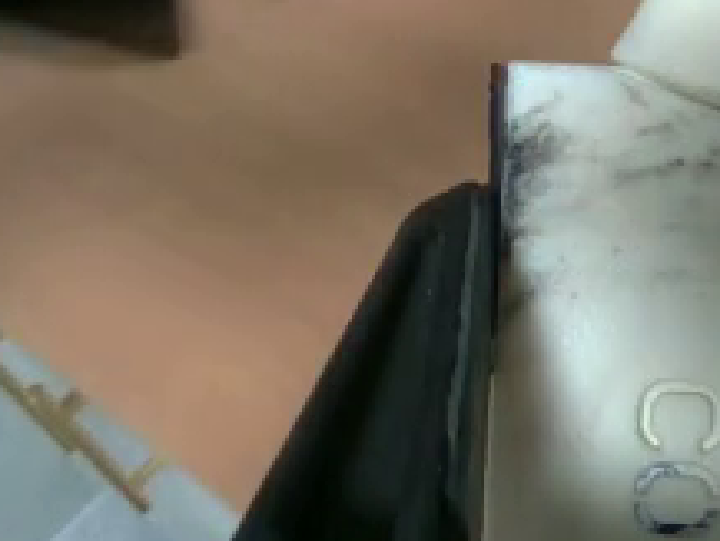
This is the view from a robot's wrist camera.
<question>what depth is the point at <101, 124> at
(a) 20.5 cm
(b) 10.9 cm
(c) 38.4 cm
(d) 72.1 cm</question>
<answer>d</answer>
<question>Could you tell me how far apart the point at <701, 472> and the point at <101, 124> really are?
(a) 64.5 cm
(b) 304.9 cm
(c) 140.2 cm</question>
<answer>a</answer>
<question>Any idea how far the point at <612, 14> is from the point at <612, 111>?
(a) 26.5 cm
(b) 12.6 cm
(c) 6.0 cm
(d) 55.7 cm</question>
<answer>d</answer>
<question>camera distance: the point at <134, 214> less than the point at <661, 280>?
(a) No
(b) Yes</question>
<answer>a</answer>
